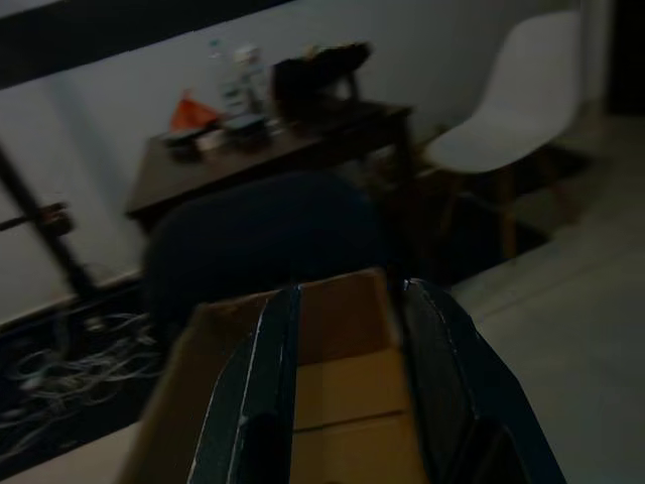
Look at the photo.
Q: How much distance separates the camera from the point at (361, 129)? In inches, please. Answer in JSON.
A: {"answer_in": 36}
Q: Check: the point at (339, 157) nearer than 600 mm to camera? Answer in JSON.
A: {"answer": false}
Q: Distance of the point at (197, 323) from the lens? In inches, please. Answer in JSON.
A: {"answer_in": 25}
